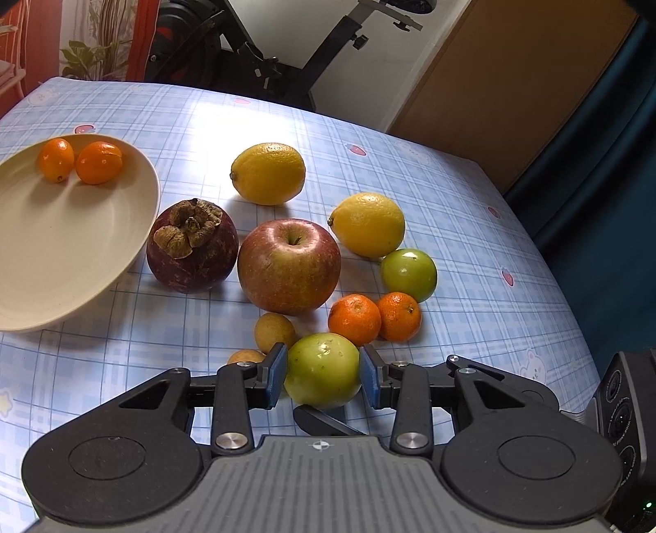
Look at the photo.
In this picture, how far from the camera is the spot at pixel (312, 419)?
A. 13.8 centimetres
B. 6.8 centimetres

A

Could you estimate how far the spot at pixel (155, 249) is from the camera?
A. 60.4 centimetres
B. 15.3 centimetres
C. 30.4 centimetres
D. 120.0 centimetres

B

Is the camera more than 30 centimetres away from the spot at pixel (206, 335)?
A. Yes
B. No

B

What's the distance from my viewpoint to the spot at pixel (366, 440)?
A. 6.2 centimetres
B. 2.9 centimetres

A

